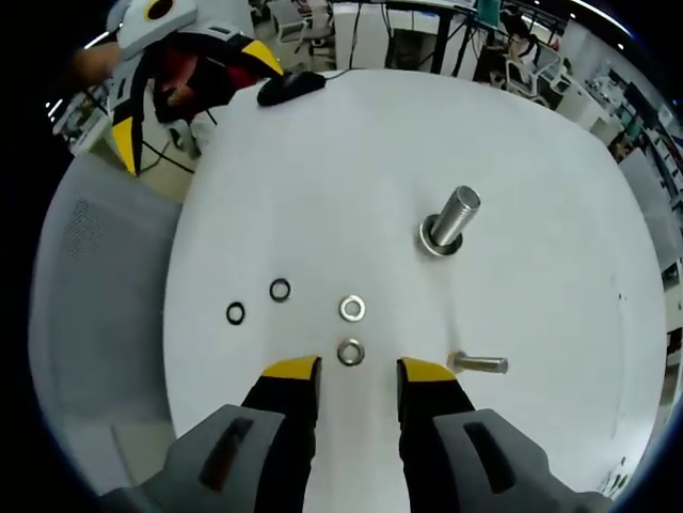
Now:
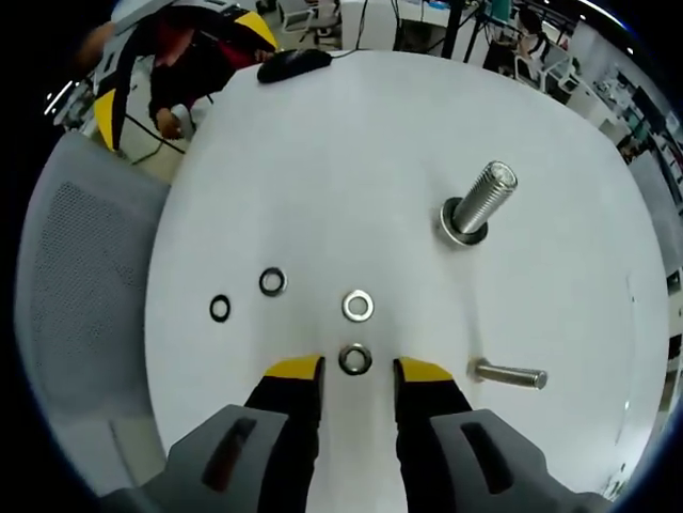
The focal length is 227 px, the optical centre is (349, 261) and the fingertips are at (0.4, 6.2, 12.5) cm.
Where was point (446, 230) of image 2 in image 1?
[425, 244]
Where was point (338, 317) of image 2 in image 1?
[336, 318]
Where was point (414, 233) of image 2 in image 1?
[398, 246]
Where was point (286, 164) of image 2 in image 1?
[287, 186]
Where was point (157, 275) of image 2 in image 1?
[175, 285]
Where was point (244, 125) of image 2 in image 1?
[248, 149]
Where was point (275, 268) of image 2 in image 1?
[283, 279]
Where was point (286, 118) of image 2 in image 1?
[286, 142]
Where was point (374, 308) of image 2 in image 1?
[366, 310]
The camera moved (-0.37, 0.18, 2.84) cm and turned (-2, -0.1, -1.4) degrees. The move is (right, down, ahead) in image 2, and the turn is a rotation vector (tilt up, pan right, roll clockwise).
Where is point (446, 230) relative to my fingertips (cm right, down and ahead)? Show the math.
In image 1: (425, 244)
Lens distortion: too large to triangulate
Depth by eye ≈ 13.2 cm
Right of the camera ≈ 6.1 cm
Down from the camera ≈ -2.0 cm
From the fingertips = (right, down, depth) − fingertips = (6.1, -2.0, 13.2) − (0.4, 6.2, 12.5) = (5.7, -8.2, 0.7) cm
Is that point where the fingertips would close? no
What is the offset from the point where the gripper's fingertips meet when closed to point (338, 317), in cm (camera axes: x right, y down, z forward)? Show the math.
In image 1: (336, 318)
Lens distortion: small
Without the rotation = (336, 318) rotated by (2, 0.1, 1.4) degrees = (335, 309)
Shift in y = 309 − 317 = -8 px, too small to triangulate
Depth by eye ≈ 13.1 cm
Right of the camera = (x − centre x) × depth / focal length = (338 − 349) × 13.1 / 227 = -0.6 cm
Down from the camera = (y − centre y) × depth / focal length = (317 − 261) × 13.1 / 227 = 3.2 cm
From the fingertips = (right, down, depth) − fingertips = (-0.6, 3.2, 13.1) − (0.4, 6.2, 12.5) = (-1.0, -3.0, 0.6) cm
Is that point where the fingertips would close? no
